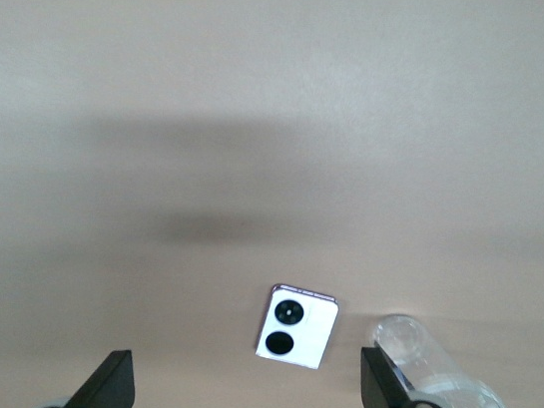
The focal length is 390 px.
Question: Quick one: depth of the point at (146, 118), in millimeters?
Answer: 384 mm

Question: Quick one: depth of the phone, in millimeters?
Answer: 427 mm

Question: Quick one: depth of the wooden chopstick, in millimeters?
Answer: No wooden chopstick visible

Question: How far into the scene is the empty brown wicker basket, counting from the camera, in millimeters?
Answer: Can't see any empty brown wicker basket

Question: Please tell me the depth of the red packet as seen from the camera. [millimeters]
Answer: Can't see any red packet

